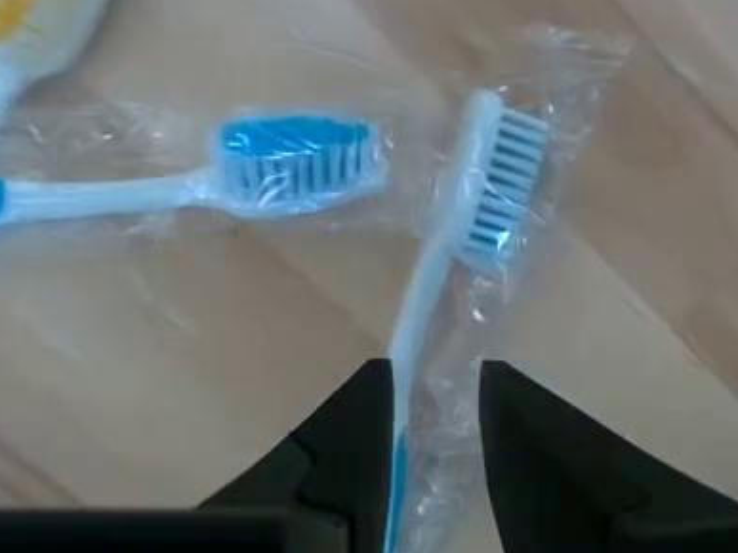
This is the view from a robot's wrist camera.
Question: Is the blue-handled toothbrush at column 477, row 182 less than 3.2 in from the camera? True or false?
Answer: False

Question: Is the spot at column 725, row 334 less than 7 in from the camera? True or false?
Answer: True

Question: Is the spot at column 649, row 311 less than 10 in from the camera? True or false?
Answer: True

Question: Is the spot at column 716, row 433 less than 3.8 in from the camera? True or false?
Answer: False

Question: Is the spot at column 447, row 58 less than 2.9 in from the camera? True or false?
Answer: False

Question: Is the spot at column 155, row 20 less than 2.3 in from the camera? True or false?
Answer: False

